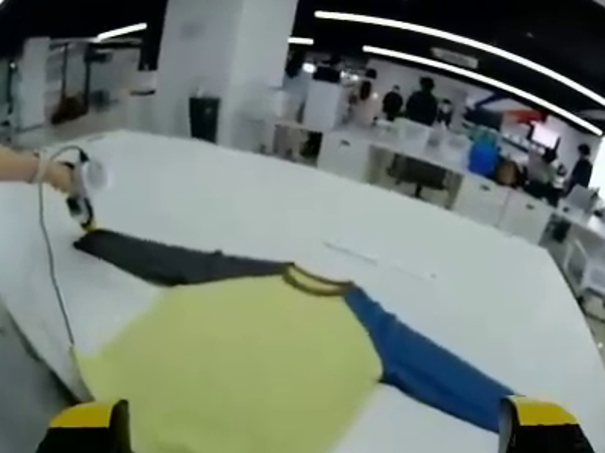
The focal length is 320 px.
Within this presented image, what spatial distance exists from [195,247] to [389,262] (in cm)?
42.4

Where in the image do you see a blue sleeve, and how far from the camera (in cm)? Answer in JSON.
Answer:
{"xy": [433, 371], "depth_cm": 41.0}

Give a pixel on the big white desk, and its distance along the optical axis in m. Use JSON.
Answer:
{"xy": [441, 294], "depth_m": 0.614}

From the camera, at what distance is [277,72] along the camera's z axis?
3.327 m

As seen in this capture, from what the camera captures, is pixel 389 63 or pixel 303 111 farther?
pixel 389 63

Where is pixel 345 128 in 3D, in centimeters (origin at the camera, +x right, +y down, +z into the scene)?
(38.9, -90.8, 285.3)

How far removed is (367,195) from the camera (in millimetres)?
1137

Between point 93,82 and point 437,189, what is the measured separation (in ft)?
20.883

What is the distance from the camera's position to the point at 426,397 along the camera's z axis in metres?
0.363

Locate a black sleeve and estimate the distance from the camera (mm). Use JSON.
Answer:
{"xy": [175, 262], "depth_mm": 570}

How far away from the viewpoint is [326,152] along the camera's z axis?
8.647 feet

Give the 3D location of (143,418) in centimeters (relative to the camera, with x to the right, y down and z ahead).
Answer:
(-18.0, 20.7, 27.8)

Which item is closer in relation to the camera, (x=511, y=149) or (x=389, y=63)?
(x=511, y=149)

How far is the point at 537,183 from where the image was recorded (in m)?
2.106

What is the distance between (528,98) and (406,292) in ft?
20.854

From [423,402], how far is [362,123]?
10.991 ft

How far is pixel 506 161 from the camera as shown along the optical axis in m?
2.126

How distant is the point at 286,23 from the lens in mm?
3120

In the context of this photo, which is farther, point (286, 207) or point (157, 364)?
point (286, 207)

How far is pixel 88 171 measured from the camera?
472 mm
